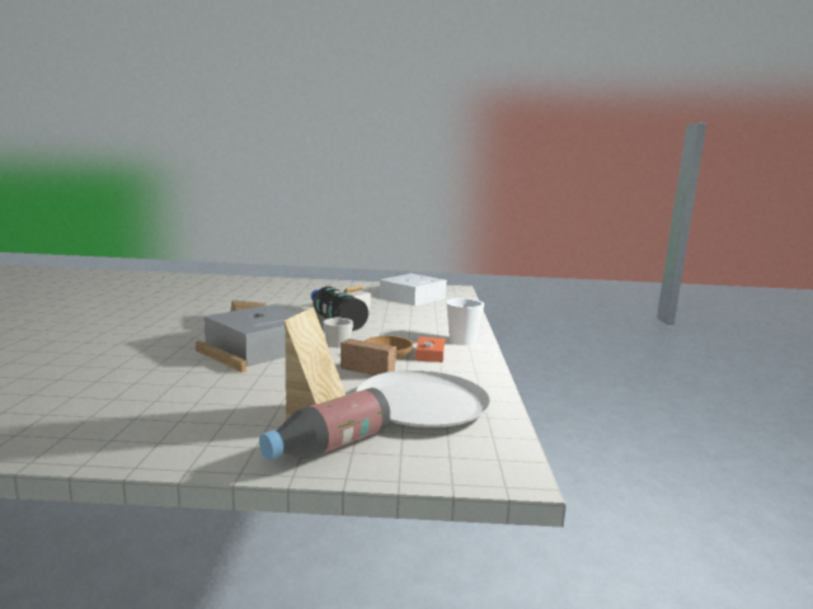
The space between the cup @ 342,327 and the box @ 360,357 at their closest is 0.08 m.
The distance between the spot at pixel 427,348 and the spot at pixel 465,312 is 0.12 m.
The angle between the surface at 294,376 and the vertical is 0°.
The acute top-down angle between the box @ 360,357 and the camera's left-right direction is 25°.
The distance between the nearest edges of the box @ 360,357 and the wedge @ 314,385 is 0.13 m.
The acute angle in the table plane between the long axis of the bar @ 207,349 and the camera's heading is 49°.
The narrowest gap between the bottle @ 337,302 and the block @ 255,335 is 0.10 m.
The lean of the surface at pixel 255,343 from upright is 0°.
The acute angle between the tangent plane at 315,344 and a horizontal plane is 67°.
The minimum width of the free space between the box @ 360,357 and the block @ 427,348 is 0.07 m.
